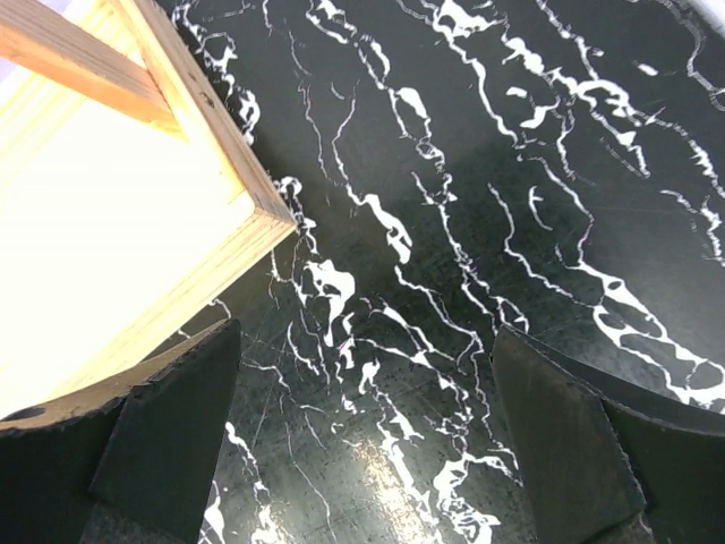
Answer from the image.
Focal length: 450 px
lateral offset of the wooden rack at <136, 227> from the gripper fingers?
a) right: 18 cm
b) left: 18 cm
b)
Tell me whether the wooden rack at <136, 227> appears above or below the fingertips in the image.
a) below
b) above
b)
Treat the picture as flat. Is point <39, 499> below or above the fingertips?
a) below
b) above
a)
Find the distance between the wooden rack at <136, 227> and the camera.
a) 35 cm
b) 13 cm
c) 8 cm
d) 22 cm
a)
